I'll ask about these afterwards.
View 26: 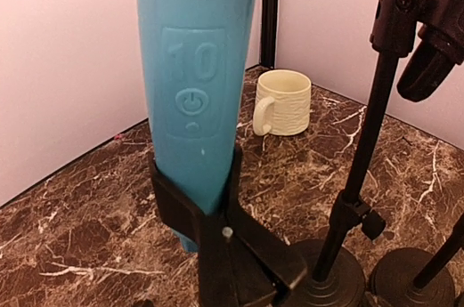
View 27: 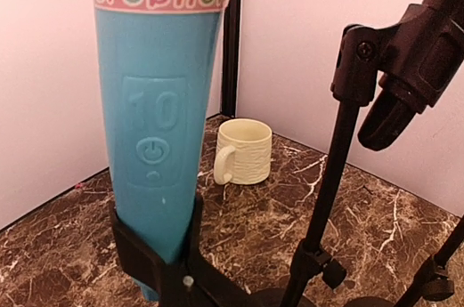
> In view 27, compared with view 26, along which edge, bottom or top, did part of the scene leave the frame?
bottom
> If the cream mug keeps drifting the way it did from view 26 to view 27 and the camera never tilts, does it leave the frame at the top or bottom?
bottom
